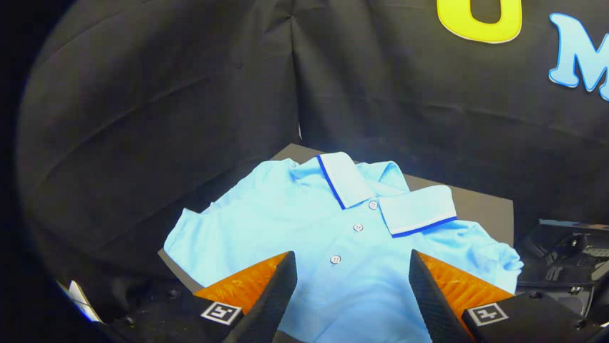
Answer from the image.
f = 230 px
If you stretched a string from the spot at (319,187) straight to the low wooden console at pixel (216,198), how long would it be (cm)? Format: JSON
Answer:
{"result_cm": null}
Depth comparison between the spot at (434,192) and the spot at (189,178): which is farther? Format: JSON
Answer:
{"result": "spot at (189,178)"}
